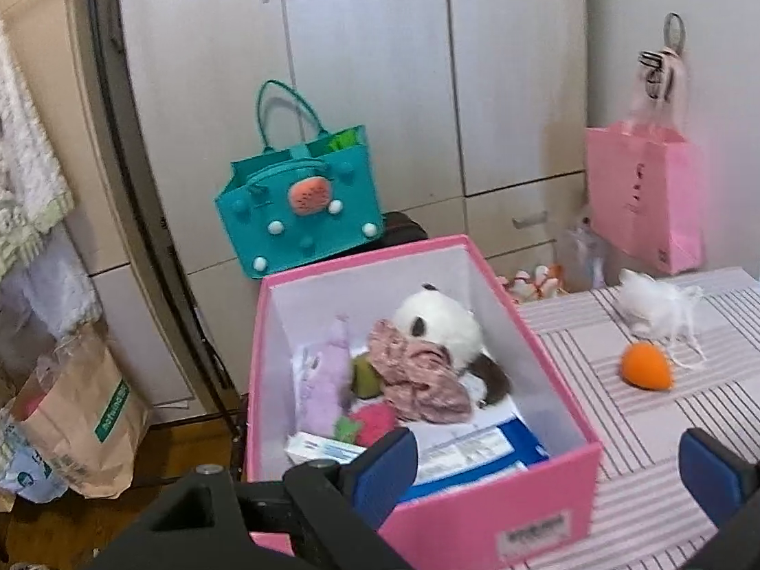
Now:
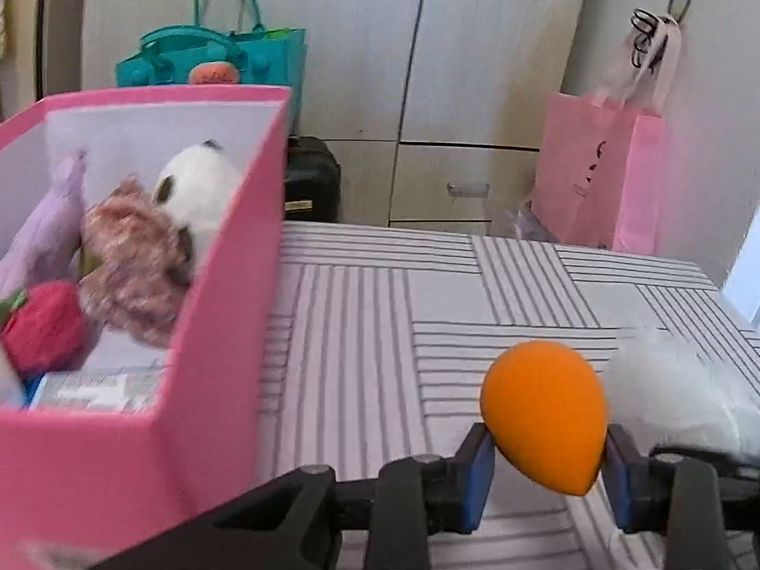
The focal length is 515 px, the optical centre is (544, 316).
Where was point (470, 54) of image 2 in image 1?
[505, 108]
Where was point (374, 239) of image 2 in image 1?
[535, 313]
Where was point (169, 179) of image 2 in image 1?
[419, 319]
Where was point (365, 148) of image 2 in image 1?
[439, 208]
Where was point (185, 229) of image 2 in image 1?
[443, 348]
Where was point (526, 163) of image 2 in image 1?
[573, 186]
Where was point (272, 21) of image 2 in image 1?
[331, 124]
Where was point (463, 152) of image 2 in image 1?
[519, 190]
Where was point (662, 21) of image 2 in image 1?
[665, 55]
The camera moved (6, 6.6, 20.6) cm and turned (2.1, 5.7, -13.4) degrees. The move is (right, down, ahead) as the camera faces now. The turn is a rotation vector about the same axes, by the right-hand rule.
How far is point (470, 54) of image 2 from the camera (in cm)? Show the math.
Same point in image 1: (505, 108)
Lens distortion: too large to triangulate
Depth: about 96.0 cm
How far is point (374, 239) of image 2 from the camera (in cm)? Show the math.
Same point in image 1: (535, 313)
Lens distortion: too large to triangulate
Depth: about 36.8 cm
